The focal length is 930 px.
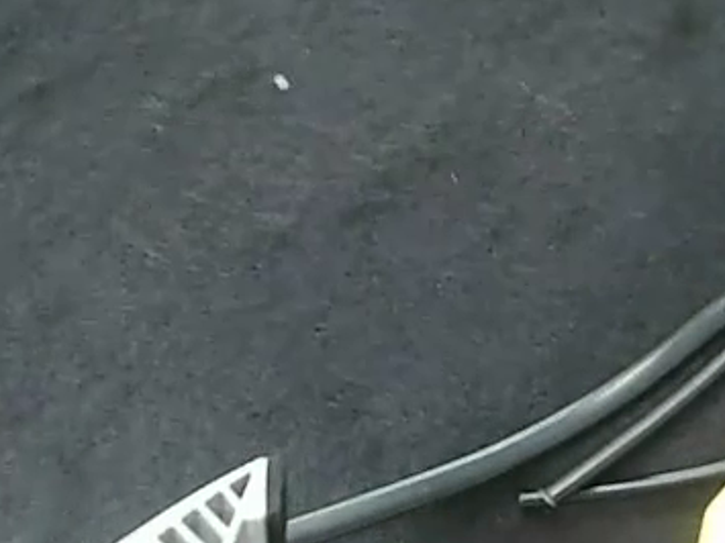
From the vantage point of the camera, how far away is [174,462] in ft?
0.53

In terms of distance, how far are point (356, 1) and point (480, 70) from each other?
2.6cm

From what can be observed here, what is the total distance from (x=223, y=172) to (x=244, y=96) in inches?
0.57

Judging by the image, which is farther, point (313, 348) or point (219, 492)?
point (313, 348)

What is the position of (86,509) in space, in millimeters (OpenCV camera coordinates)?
(-49, 42, 162)

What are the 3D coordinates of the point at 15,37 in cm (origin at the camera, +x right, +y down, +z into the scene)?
(-6.7, -4.5, 18.0)

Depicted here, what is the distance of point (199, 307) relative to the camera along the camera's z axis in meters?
0.17

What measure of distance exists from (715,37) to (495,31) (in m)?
0.04

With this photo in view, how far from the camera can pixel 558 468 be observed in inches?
6.00

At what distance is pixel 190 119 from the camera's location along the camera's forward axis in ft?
0.57

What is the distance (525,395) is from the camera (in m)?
0.16

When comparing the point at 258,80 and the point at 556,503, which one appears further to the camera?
the point at 258,80

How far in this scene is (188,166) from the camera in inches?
6.72

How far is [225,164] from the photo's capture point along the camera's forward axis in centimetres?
17.0

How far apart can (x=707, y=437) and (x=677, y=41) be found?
0.219 feet

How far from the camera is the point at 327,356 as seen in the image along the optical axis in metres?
0.16

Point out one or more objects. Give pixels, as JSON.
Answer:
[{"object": "thin black cord", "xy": [636, 433]}]

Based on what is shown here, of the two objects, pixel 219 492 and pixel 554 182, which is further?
pixel 554 182
